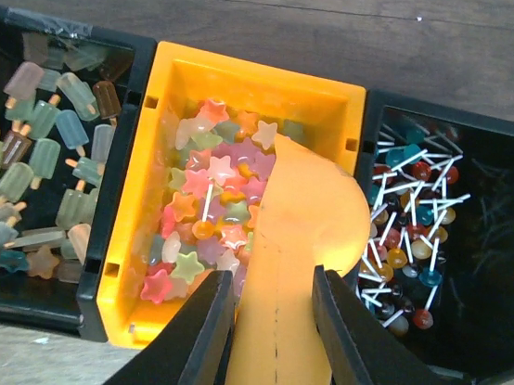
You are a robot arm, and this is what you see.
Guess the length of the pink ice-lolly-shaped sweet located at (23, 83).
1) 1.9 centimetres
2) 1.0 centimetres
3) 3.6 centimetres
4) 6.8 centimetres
3
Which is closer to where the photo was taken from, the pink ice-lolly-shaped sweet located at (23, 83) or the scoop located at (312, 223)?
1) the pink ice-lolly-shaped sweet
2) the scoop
2
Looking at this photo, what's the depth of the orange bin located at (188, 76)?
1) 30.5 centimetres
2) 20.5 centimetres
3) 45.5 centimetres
2
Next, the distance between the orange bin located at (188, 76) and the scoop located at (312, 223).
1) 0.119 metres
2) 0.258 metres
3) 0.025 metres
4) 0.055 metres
1
